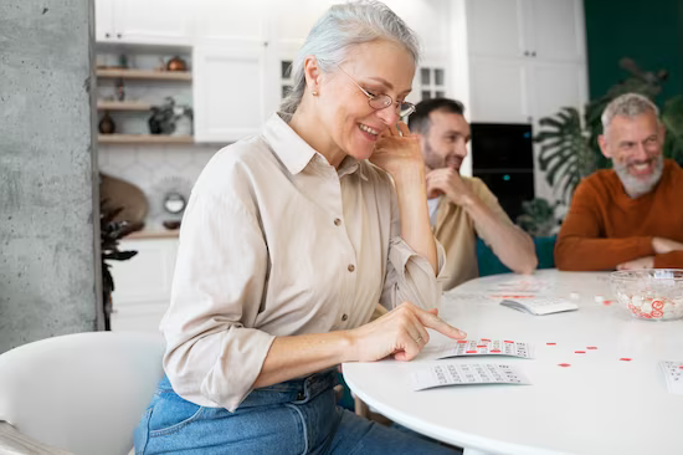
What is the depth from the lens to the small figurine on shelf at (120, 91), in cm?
492.2
